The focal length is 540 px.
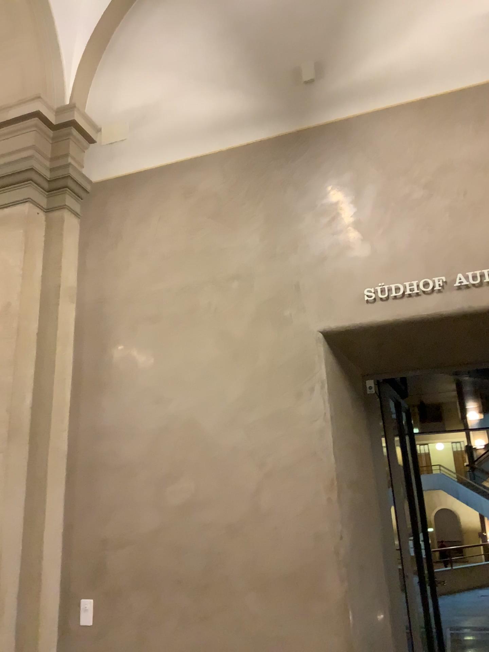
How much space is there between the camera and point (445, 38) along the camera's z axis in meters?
3.64

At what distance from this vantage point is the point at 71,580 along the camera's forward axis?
11.1ft

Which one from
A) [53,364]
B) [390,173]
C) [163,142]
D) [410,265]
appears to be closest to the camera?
[410,265]

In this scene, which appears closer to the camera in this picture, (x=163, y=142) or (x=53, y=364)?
(x=53, y=364)

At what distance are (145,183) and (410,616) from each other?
3.67m

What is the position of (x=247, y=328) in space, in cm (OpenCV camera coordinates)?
(2, 6, 353)

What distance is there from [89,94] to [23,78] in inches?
22.3

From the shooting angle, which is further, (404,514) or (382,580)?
(404,514)

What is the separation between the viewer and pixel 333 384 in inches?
132

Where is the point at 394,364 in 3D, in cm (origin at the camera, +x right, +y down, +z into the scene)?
(103, 31, 370)

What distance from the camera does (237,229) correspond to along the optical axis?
3.77m

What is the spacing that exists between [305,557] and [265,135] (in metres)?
2.81

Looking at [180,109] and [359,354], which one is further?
[180,109]

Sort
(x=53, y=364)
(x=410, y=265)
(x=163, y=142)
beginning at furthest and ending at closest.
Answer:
(x=163, y=142), (x=53, y=364), (x=410, y=265)

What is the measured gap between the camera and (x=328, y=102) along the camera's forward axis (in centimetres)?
381

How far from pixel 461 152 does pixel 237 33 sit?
2.09 m

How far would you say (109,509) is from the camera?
11.4 ft

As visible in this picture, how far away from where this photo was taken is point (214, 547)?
3197 millimetres

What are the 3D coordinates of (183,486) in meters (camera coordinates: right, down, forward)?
(-0.37, 1.04, 3.37)

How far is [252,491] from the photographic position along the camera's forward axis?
10.6ft

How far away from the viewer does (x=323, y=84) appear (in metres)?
3.87

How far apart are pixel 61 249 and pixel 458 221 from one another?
2.75m

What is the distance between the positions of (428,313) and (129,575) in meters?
2.39
